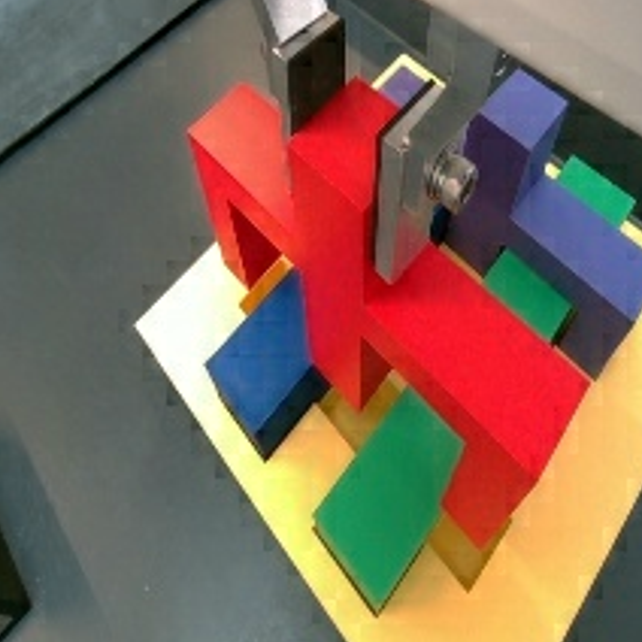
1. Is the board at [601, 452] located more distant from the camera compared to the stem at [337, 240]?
Yes.
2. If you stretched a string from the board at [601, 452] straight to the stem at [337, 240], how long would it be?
16.1 centimetres.
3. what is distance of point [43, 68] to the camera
40.2 centimetres.
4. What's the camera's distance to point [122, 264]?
34.9 centimetres.
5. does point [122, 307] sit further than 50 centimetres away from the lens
No.
